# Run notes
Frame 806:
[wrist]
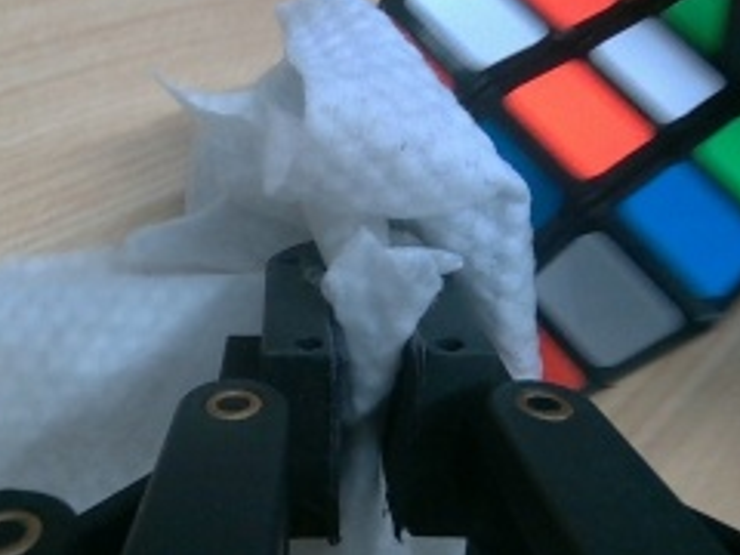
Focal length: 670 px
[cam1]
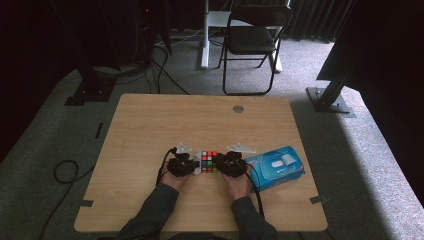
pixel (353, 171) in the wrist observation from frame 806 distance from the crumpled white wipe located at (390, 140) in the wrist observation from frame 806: 0.006 m
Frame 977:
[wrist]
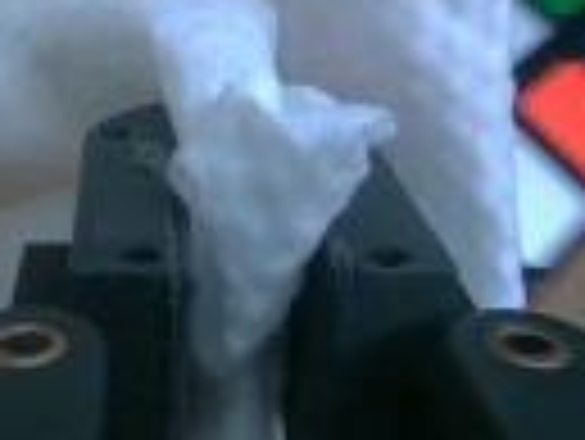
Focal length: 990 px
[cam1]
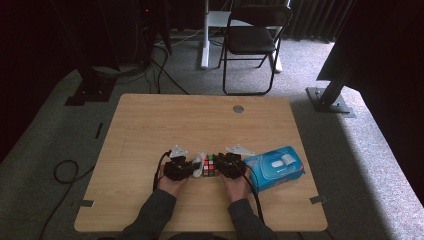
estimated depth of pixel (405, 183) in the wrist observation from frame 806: 0.078 m
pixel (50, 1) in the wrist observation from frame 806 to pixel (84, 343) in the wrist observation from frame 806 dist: 0.091 m
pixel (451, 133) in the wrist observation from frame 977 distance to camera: 0.088 m
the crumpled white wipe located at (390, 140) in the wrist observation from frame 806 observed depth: 0.076 m
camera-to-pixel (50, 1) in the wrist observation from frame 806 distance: 0.139 m
